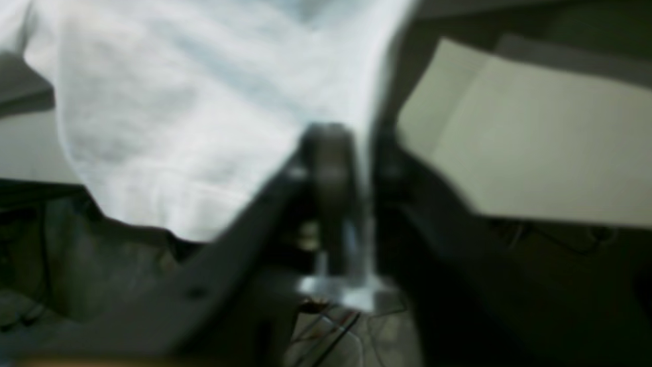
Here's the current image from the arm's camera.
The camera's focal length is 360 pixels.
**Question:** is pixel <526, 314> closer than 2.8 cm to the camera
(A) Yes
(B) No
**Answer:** B

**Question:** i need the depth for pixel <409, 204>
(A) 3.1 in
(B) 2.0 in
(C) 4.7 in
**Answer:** A

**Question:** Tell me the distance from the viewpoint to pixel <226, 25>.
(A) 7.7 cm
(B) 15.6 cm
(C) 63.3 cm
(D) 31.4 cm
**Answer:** B

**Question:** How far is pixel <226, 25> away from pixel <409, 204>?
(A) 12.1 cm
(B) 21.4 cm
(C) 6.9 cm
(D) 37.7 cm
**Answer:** A

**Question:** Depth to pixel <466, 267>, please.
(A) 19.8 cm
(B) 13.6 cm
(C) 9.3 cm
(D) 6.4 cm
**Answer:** D

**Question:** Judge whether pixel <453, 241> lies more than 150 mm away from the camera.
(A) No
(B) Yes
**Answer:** A

